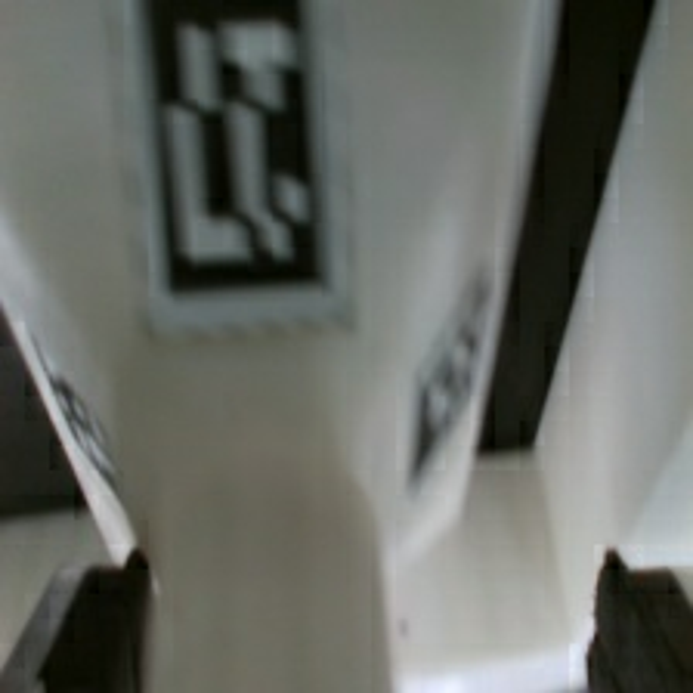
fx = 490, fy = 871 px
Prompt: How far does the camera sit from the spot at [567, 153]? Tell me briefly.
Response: I'd say 9 cm.

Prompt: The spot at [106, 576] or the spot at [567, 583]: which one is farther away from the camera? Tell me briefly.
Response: The spot at [567, 583].

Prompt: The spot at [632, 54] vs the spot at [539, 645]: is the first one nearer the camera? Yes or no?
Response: Yes.

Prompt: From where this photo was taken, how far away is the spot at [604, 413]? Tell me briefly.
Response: I'd say 10 cm.

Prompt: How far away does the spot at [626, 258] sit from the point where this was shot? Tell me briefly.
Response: I'd estimate 9 cm.

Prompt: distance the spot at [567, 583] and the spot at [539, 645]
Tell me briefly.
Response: Approximately 1 cm.

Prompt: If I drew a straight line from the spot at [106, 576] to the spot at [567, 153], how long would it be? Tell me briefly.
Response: Approximately 9 cm.

